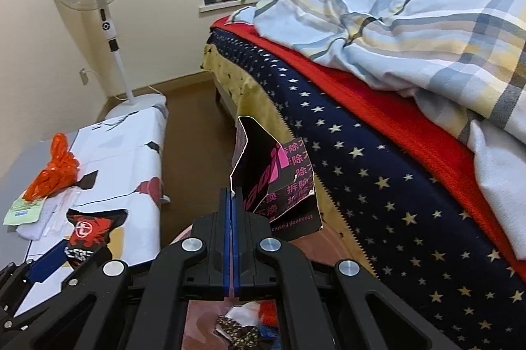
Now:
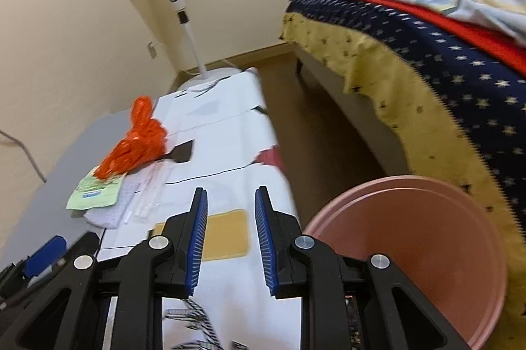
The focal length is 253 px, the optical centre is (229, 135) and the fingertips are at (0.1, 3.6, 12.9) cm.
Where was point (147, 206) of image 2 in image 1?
[60, 223]
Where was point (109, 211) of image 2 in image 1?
[33, 226]
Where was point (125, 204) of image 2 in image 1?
[45, 222]
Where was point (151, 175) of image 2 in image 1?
[63, 199]
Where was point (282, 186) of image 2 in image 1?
[151, 211]
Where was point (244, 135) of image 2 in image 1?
[134, 168]
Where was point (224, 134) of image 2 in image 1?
[120, 166]
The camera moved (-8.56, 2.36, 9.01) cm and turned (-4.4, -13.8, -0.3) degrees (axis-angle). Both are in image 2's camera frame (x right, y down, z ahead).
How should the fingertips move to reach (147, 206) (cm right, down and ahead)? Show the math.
Match in image 1: (60, 223)
Lens distortion: too large to triangulate
Estimated depth: about 30.7 cm
Right of the camera: about -10.7 cm
Down from the camera: about 9.2 cm
Offset = (right, down, depth) - fingertips = (-10.7, 9.2, 30.7) - (0.1, 3.6, 12.9) = (-10.8, 5.6, 17.8) cm
Between the fingers? no
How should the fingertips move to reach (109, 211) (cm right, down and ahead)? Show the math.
Match in image 1: (33, 226)
Lens distortion: too large to triangulate
Estimated depth: about 30.3 cm
Right of the camera: about -16.2 cm
Down from the camera: about 10.3 cm
Offset = (right, down, depth) - fingertips = (-16.2, 10.3, 30.3) - (0.1, 3.6, 12.9) = (-16.3, 6.7, 17.4) cm
Between the fingers? no
